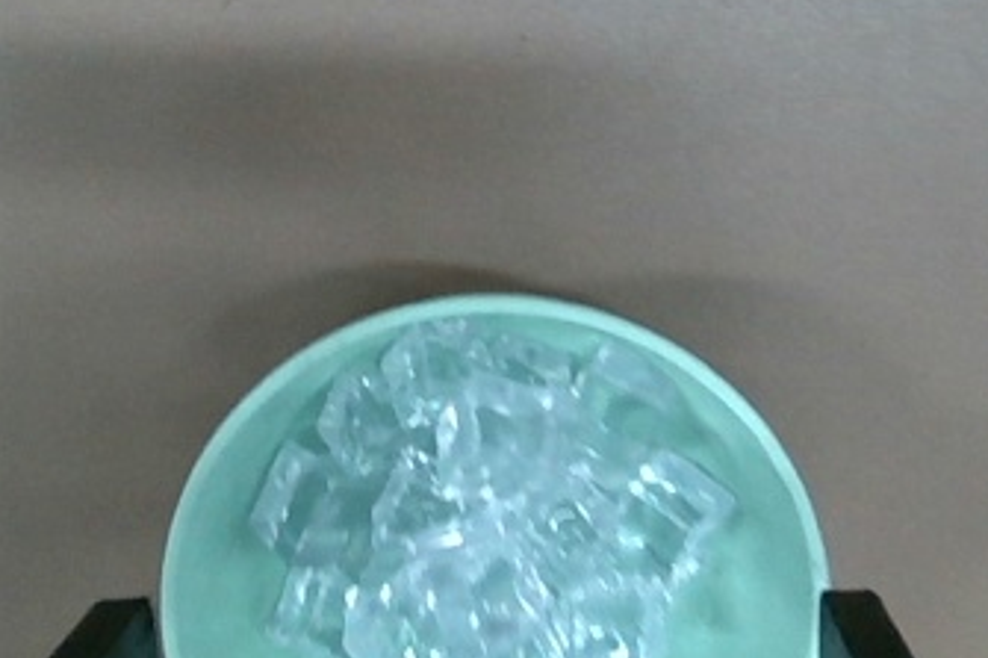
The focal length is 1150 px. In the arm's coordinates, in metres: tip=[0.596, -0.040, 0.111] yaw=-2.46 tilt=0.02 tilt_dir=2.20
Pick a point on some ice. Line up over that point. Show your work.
Ice: at (494, 529)
Spot straight below the gripper: (511, 420)
Error right in the image ≈ -0.004 m
Error up in the image ≈ -0.026 m
Image right, in the arm's axes = (cos(yaw), sin(yaw)) = (cos(-2.46), sin(-2.46)) = (-0.777, -0.630)
Image up, in the arm's axes = (-sin(yaw), cos(yaw)) = (0.630, -0.777)
Move = error right × image right + error up × image up = -0.004 × (-0.777, -0.630) + (-0.026) × (0.630, -0.777) = (-0.013, 0.023) m
New position = tip + move = (0.596, -0.040) + (-0.013, 0.023) = (0.583, -0.017) m
Length of the move = √((-0.013)² + 0.023²) = 0.026 m
Lined up to begin with (within 0.02 m)? 0.026 ≥ 0.02, so no
